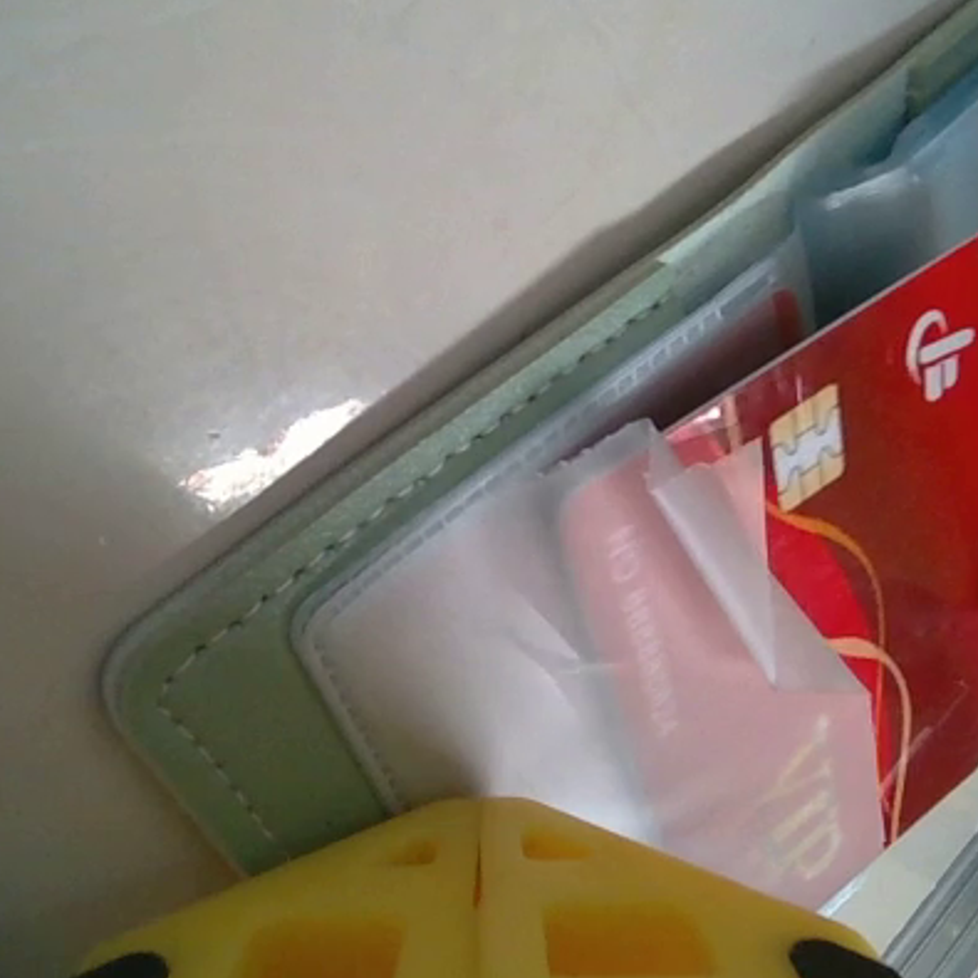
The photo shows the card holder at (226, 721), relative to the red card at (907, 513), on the left.
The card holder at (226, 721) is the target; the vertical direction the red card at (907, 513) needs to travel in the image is down.
